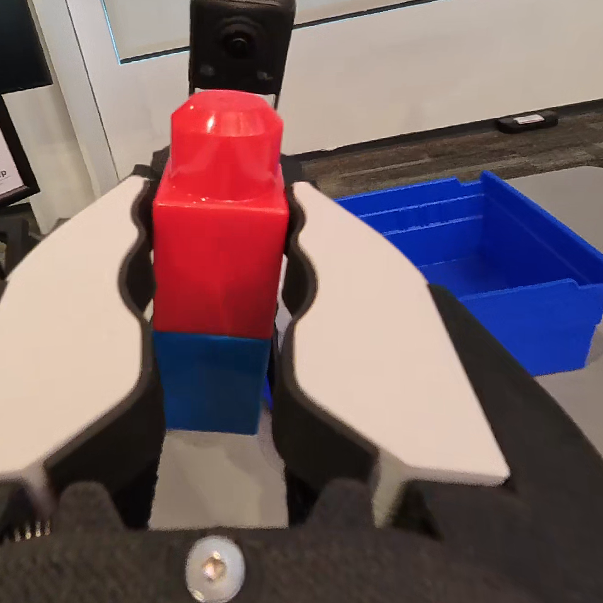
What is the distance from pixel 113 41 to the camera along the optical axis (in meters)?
2.436

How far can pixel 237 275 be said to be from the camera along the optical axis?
0.399 feet

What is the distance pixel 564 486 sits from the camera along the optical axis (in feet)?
0.237

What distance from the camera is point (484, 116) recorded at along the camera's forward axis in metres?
2.987

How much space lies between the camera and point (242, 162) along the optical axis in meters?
0.108

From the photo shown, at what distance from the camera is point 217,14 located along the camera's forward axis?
19.2 centimetres

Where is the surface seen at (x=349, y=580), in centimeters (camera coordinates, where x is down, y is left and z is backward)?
(2.6, -0.4, -5.6)

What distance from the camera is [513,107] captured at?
298.4 centimetres

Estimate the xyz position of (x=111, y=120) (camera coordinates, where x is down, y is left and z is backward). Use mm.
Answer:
(-1057, 1105, -2655)

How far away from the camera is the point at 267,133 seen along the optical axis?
108 millimetres

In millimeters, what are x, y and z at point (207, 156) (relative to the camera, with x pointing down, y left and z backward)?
(-32, 21, -105)

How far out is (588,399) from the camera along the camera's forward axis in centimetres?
45.6
